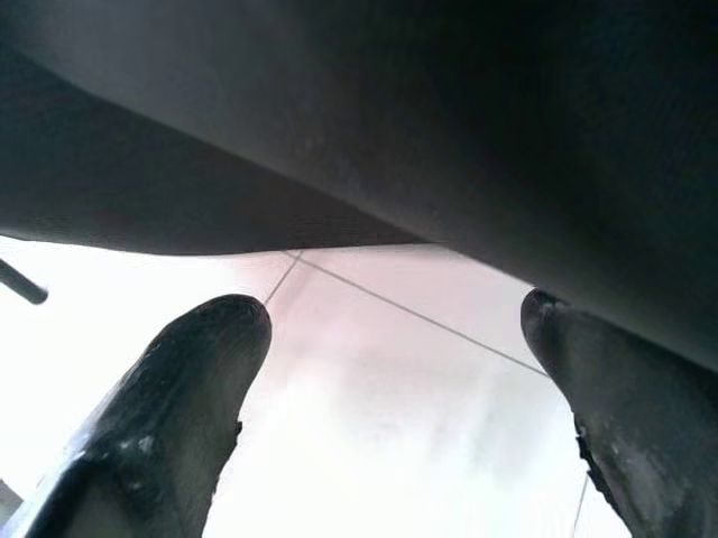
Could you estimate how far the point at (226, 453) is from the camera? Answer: 7.7 cm
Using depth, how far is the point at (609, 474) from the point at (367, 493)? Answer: 66.4 cm
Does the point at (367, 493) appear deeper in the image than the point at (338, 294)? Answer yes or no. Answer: No
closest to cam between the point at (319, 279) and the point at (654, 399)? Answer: The point at (654, 399)
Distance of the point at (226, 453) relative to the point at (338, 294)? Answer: 77.1 cm
